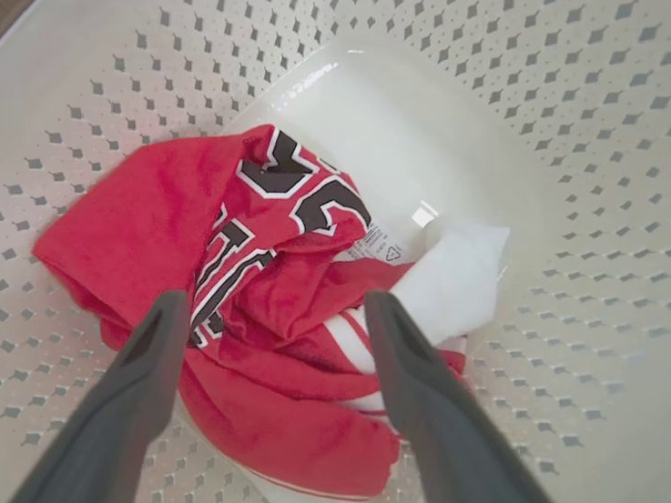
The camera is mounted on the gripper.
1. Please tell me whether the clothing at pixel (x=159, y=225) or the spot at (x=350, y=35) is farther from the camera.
The spot at (x=350, y=35).
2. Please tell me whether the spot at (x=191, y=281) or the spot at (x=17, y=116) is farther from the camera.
The spot at (x=191, y=281).
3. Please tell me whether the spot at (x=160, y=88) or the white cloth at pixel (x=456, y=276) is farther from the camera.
The white cloth at pixel (x=456, y=276).
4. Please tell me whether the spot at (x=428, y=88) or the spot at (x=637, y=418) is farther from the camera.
The spot at (x=428, y=88).
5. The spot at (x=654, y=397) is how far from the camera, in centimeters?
Roughly 15.1 centimeters.
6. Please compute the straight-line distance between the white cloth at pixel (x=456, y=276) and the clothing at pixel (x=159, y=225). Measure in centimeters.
Roughly 14.0 centimeters.
